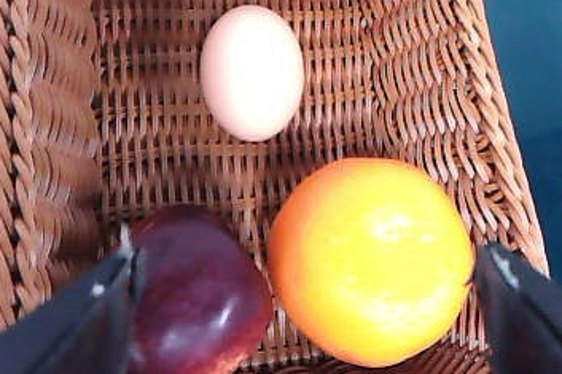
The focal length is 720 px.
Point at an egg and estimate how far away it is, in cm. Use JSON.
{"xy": [252, 58], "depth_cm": 29.3}
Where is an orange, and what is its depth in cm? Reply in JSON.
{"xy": [368, 241], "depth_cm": 25.8}
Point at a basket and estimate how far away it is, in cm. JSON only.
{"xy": [107, 137], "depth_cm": 30.5}
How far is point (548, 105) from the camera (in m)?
0.38
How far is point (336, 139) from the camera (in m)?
0.34
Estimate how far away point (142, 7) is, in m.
0.33
